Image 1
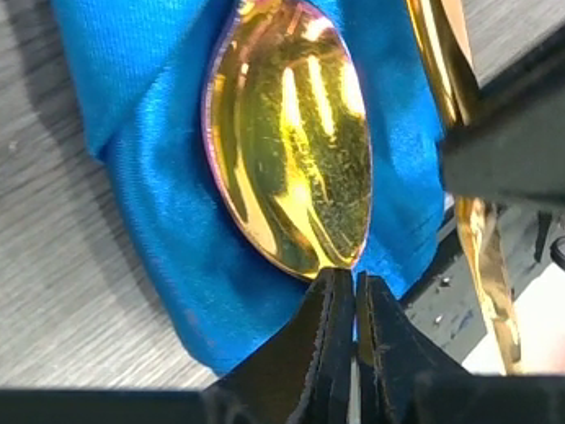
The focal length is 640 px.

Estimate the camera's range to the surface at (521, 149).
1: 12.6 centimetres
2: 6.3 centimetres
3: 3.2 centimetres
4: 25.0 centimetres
1

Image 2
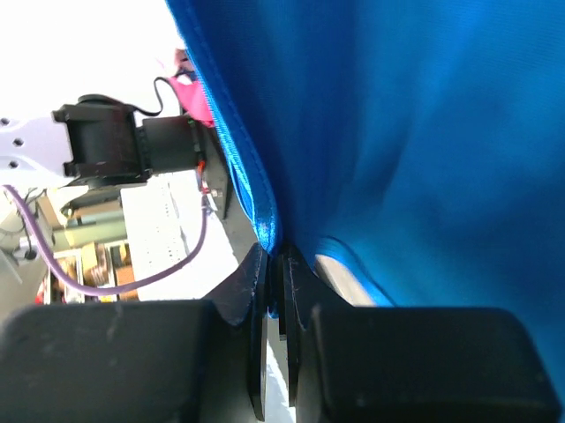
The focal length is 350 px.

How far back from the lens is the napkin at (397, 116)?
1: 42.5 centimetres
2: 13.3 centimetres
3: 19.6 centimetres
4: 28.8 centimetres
2

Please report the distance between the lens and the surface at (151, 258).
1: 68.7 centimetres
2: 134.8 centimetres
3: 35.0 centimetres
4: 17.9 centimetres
1

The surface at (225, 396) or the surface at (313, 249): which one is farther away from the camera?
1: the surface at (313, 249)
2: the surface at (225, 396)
1

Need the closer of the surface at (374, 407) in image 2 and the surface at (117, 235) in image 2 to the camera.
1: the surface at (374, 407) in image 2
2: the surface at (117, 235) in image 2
1

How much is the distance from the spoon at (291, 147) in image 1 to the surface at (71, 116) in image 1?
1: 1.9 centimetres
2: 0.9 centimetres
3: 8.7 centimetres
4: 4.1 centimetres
4

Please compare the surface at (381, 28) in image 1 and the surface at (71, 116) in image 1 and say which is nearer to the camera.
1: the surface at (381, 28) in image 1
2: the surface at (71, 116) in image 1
2

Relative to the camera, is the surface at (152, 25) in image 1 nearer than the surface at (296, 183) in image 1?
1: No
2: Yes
2

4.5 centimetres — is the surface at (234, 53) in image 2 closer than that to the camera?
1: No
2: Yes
1

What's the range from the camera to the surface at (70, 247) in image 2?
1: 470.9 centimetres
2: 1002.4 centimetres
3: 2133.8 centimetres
1

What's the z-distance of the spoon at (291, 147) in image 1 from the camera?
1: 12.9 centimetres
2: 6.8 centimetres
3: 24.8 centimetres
1

